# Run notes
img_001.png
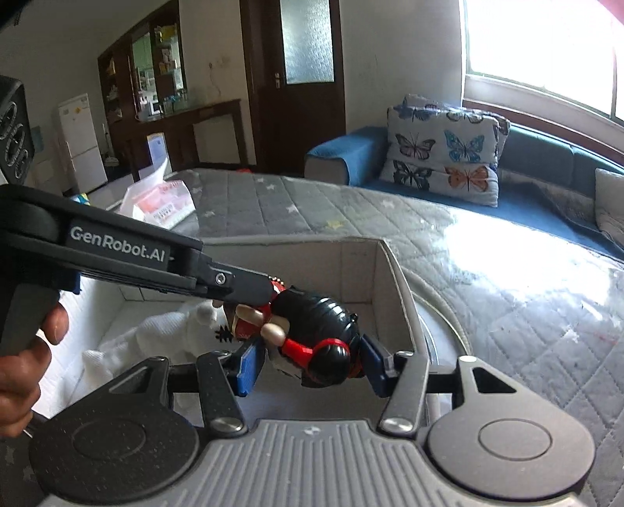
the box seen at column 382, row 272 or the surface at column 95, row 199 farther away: surface at column 95, row 199
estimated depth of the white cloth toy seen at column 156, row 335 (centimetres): 19.4
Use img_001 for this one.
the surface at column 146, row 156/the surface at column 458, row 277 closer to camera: surface at column 458, row 277
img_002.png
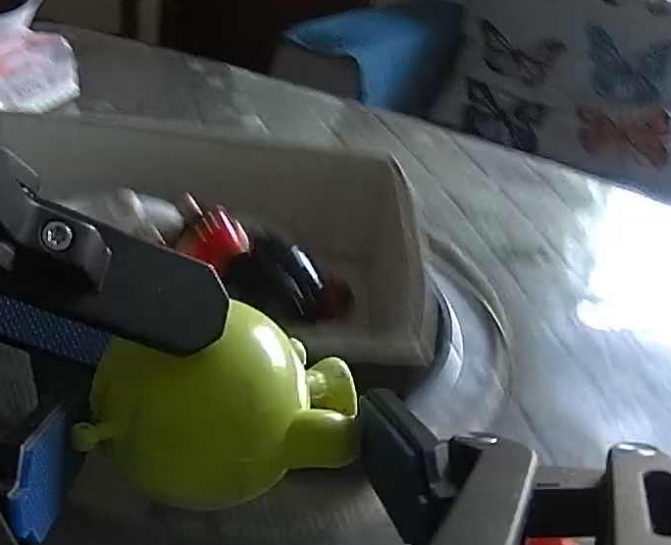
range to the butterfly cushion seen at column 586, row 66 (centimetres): 154.2
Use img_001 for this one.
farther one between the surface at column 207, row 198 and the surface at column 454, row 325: surface at column 207, row 198
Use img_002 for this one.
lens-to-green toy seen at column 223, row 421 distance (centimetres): 13.2
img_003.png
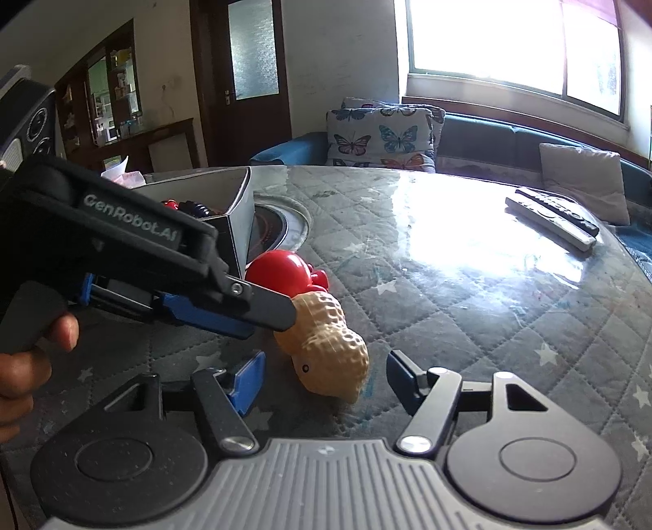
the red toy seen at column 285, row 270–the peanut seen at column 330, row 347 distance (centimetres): 7.2
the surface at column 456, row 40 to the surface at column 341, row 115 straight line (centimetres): 149.2
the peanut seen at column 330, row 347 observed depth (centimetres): 15.7
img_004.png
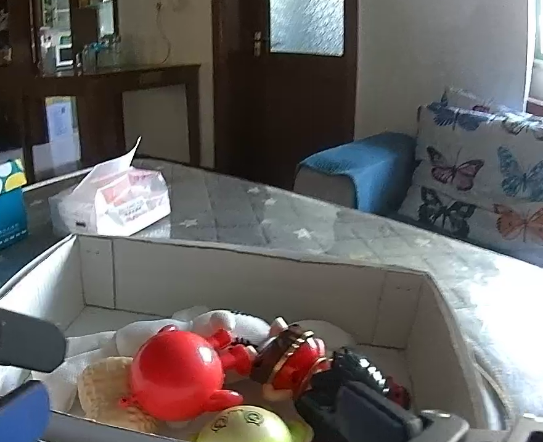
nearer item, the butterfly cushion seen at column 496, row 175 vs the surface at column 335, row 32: butterfly cushion seen at column 496, row 175
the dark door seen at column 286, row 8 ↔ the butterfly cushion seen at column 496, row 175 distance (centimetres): 162.9
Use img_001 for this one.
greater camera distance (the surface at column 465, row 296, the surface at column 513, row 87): surface at column 513, row 87
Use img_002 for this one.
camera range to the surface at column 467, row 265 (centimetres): 46.4
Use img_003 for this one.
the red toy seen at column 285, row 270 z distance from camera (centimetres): 20.6
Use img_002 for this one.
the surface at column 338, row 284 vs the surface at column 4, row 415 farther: surface at column 338, row 284
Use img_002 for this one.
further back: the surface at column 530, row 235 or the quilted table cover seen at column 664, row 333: surface at column 530, row 235
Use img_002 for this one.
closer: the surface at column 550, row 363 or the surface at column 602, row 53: surface at column 550, row 363
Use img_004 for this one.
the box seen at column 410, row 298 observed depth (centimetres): 33.3
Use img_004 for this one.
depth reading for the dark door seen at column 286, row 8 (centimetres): 248.2
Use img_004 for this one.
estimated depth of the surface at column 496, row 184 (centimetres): 142.6
